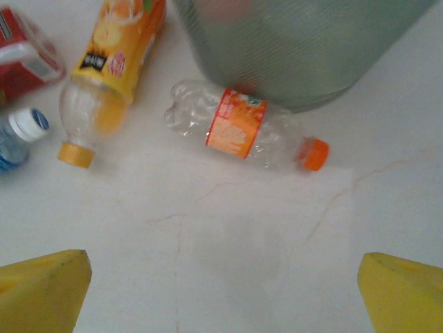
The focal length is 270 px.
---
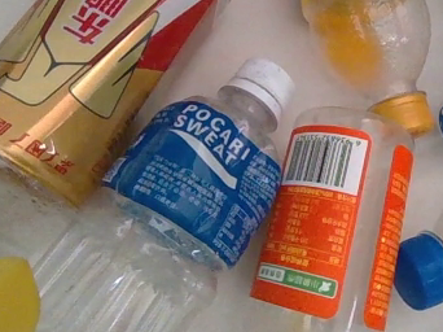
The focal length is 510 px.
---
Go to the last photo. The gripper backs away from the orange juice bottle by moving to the left.
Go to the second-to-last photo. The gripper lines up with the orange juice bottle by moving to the left.
